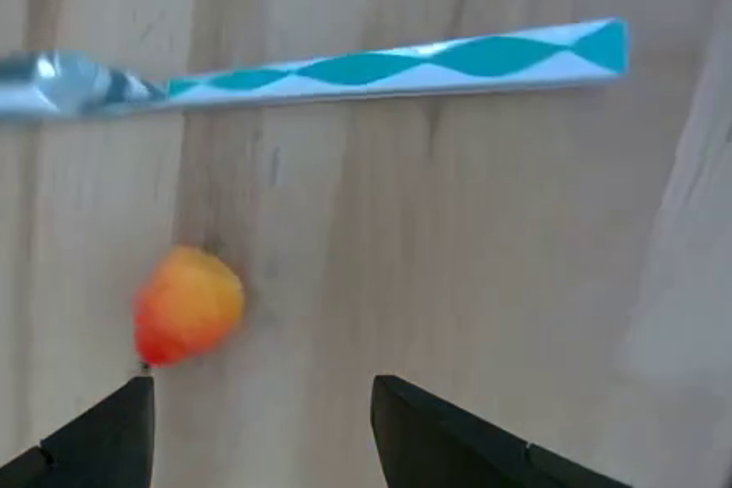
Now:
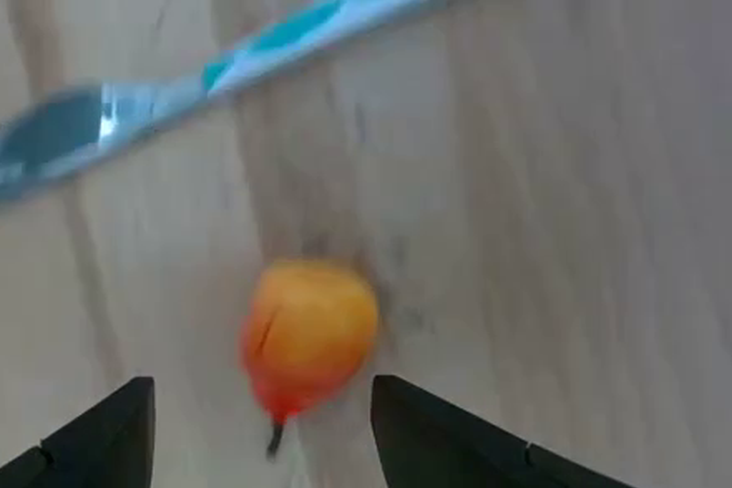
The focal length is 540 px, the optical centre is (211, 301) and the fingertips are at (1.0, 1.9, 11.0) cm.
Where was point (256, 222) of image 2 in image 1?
[175, 211]
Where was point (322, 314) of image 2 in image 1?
[204, 296]
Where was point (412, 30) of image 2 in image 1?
[328, 106]
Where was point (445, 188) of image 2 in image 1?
[318, 227]
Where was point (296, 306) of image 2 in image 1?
[186, 285]
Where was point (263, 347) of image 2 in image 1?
[152, 309]
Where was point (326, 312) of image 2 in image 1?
[206, 295]
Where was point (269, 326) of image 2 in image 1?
[160, 294]
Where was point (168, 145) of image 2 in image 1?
[124, 129]
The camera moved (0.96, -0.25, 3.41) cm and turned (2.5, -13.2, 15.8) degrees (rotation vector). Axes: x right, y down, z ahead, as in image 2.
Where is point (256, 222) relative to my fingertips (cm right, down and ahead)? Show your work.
In image 1: (175, 211)
Lens distortion: small
Corrected for the turn = (175, 211) rotated by (-2.5, 13.2, -15.8) degrees = (278, 230)
Disparity in x = 278 - 256 = 22 px
Pixels from centre = 278 - 211 = 67 px
Depth = (focal length * move right - pixels from centre * move ahead) / disparity = (540 * 0.96 - 67 * 3.41) / 22 = (518.4 - 228.47) / 22 = 289.93 / 22 = 13.2 cm
Right of the camera = (x - centre x) * depth / focal length = (256 - 211) * 13.2 / 540 = 1.1 cm
Down from the camera = (y - centre y) * depth / focal length = (222 - 301) * 13.2 / 540 = -1.9 cm
Offset = (right, down, depth) - fingertips = (1.1, -1.9, 13.2) - (1.0, 1.9, 11.0) = (0.1, -3.8, 2.2) cm
Is that point where the fingertips would close? no
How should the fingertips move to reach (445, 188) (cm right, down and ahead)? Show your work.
In image 1: (318, 227)
Lens distortion: small, but the parallax is too slight for a reliable depth
Depth by eye: about 11.9 cm
Right of the camera = (x - centre x) * depth / focal length = (445 - 211) * 11.9 / 540 = 5.2 cm
Down from the camera = (y - centre y) * depth / focal length = (188 - 301) * 11.9 / 540 = -2.5 cm
Offset = (right, down, depth) - fingertips = (5.2, -2.5, 11.9) - (1.0, 1.9, 11.0) = (4.2, -4.4, 0.9) cm
Is that point where the fingertips would close? no
